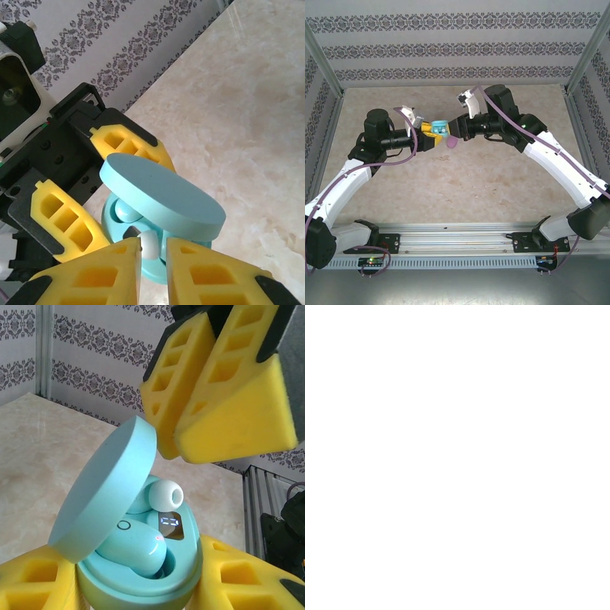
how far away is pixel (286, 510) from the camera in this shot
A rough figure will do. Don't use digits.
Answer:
forty-seven centimetres
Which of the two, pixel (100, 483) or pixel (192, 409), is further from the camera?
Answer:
pixel (192, 409)
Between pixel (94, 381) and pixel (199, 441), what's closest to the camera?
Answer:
pixel (199, 441)
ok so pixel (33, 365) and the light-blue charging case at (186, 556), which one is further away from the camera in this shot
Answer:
pixel (33, 365)
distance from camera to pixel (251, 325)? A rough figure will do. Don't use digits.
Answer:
nine centimetres
